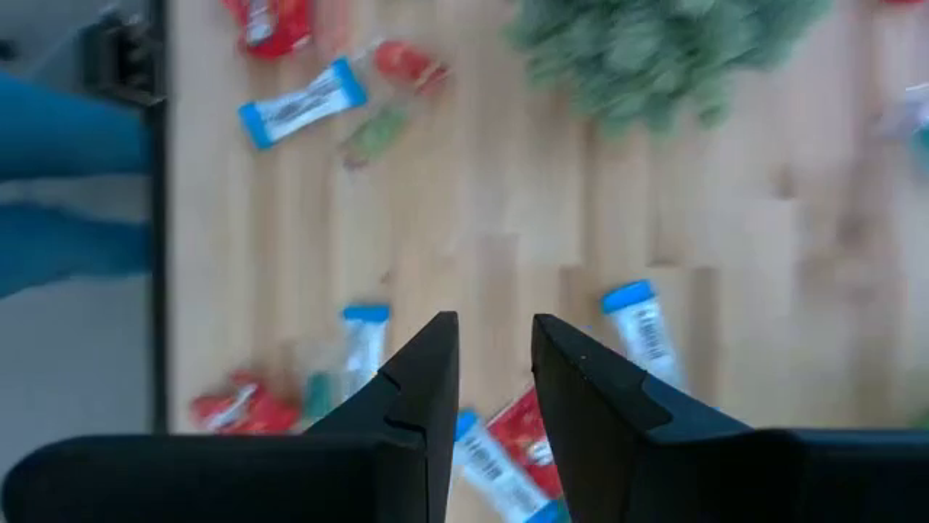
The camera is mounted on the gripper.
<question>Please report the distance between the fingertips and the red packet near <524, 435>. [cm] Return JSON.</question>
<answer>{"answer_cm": 24.1}</answer>
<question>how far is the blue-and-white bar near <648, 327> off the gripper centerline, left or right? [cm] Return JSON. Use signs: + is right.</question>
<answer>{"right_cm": 10.8}</answer>
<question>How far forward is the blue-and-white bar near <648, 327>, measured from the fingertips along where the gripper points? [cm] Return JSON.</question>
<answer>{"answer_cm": 17.2}</answer>
